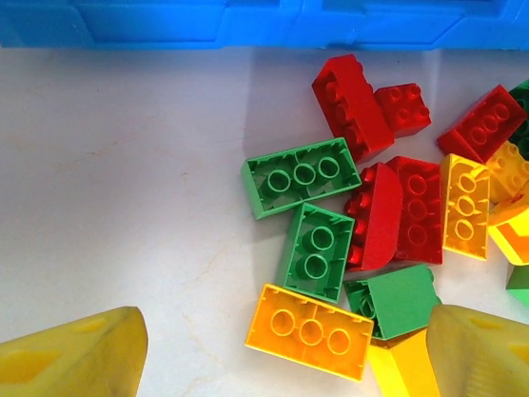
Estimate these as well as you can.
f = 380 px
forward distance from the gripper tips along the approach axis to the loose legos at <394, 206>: 0.117 metres.
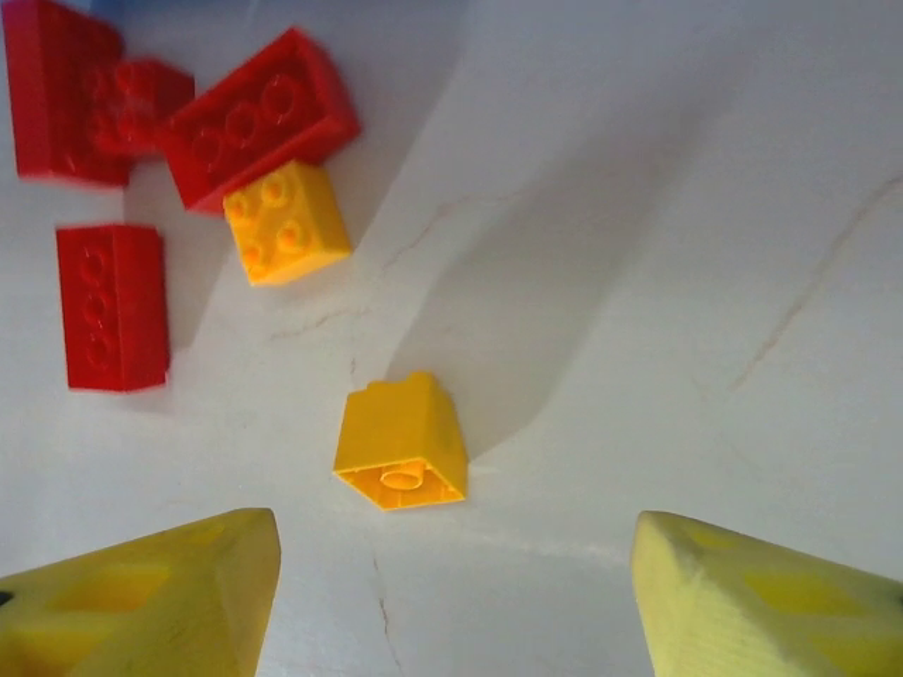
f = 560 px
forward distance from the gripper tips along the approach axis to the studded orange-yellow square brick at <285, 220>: 0.107 metres.
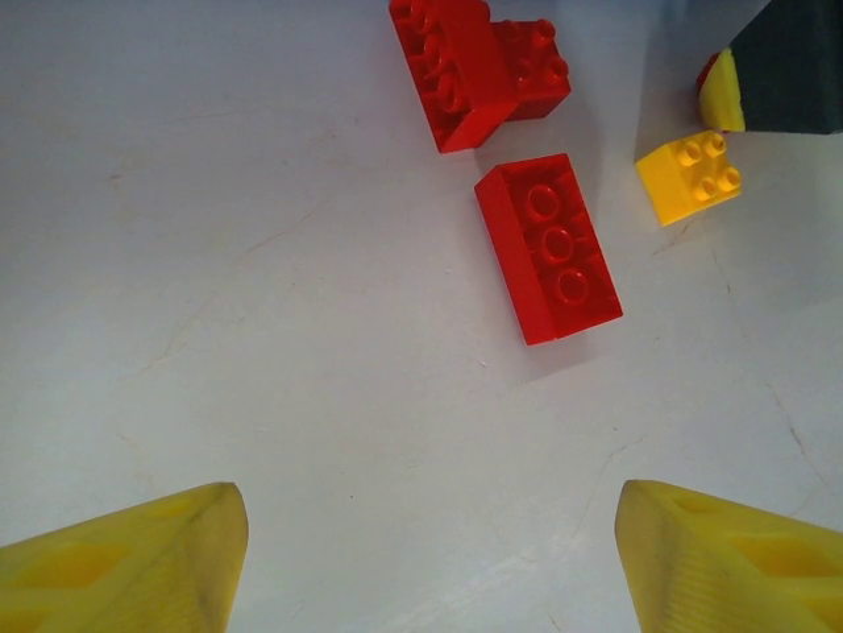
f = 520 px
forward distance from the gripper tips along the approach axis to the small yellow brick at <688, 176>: 0.151 metres.
